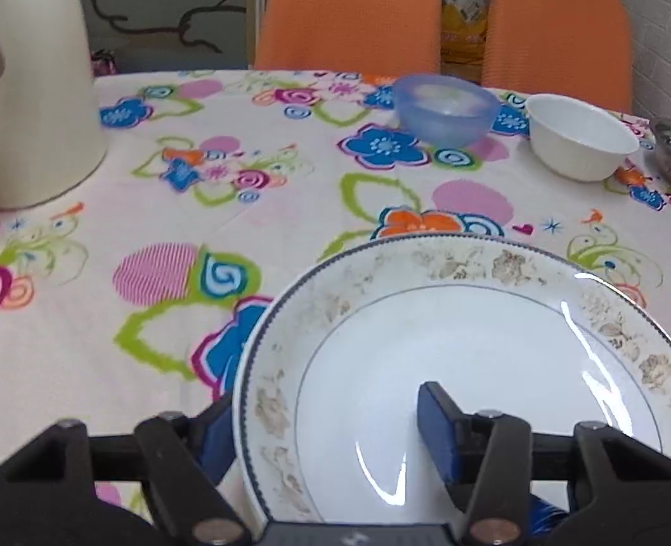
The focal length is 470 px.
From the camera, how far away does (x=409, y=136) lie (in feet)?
1.39

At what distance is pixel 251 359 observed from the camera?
14.3cm

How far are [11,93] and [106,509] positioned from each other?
322 millimetres

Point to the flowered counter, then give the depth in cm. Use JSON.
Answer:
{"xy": [168, 237], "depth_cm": 30.2}

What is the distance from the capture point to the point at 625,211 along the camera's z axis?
14.11 inches

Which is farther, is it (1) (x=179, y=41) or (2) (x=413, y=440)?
(1) (x=179, y=41)

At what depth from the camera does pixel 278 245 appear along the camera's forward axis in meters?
0.30

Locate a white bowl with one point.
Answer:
[579,142]

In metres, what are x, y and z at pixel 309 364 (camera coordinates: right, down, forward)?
(-0.009, 0.032, 0.161)

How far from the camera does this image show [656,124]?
418mm

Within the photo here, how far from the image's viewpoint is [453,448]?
114 millimetres

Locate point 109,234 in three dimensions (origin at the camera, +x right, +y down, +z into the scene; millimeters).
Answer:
(-158, -27, 303)

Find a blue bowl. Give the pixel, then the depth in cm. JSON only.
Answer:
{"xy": [442, 114], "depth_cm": 36.4}

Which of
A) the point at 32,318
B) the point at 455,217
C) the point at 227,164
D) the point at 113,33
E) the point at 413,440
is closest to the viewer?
the point at 413,440

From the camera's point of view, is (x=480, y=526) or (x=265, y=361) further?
(x=265, y=361)

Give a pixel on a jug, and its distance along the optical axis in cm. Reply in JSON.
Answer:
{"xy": [19, 92], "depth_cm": 26.3}

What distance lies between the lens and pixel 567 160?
1.200 feet

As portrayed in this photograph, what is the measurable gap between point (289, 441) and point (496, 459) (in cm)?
7.6

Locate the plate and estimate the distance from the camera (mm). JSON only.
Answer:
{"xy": [478, 358], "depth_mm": 178}

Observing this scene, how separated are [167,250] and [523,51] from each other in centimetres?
88.6

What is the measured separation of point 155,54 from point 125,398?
1532mm

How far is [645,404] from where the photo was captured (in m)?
0.15
